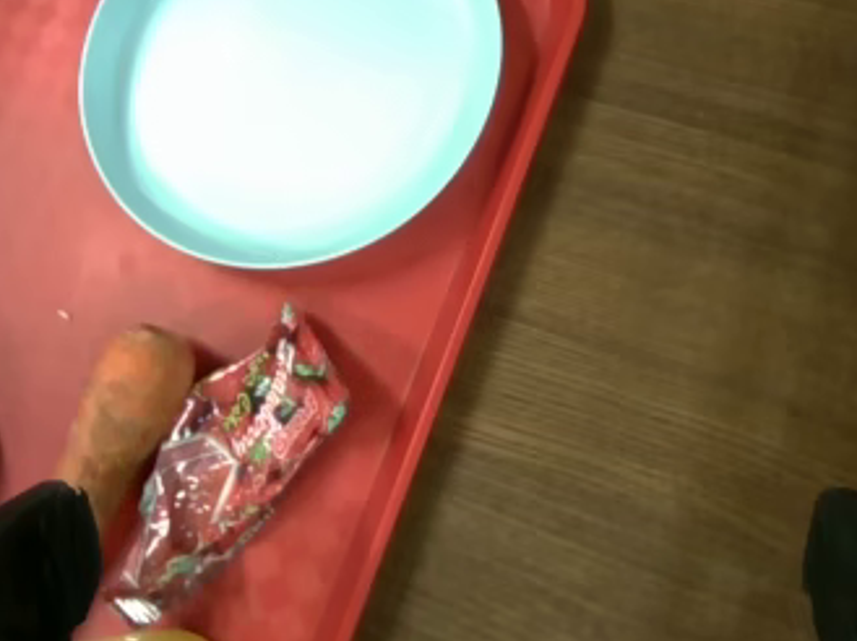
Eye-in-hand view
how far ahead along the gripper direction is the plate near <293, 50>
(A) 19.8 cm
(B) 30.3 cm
(B)

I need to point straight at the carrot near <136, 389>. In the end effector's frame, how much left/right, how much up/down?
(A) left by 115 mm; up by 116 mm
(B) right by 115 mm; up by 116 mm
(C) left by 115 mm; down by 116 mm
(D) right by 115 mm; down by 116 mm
(C)

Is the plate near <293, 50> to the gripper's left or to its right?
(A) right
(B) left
(B)

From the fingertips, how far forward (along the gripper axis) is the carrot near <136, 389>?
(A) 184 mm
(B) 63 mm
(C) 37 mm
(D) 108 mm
(A)

